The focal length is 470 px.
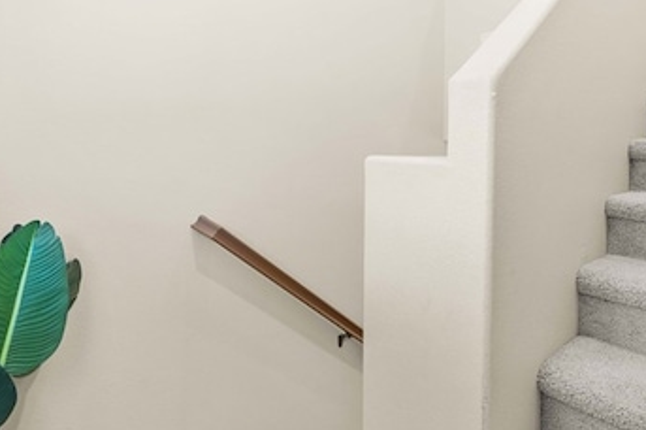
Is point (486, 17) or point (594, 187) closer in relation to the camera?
point (594, 187)

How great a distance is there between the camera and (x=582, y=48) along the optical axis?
113 cm

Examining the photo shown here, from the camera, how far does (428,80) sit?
2.73 metres

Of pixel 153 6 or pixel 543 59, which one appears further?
pixel 153 6

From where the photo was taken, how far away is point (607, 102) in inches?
49.7

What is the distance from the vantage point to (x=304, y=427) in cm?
256

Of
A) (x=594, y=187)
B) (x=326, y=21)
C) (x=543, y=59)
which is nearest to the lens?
(x=543, y=59)

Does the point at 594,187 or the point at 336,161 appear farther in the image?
the point at 336,161

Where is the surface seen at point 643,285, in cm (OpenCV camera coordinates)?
(80, 18, 105)

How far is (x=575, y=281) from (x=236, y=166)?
4.93 ft

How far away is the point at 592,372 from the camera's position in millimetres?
1029

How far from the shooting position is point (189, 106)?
2034 mm

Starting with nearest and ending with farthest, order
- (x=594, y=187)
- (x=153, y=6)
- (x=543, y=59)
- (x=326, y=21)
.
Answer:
(x=543, y=59) → (x=594, y=187) → (x=153, y=6) → (x=326, y=21)

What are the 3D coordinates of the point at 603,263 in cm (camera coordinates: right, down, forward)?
(81, 14, 123)

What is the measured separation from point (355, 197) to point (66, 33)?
4.65 feet

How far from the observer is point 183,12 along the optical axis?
1.96m

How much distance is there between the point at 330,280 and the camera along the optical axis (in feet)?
8.42

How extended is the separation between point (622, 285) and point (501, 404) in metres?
0.43

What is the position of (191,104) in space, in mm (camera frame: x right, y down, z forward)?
(-511, -463, 2037)

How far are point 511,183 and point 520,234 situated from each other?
126mm

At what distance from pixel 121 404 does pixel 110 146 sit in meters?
0.96

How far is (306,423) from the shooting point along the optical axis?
2.56 metres

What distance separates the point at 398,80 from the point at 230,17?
99 cm
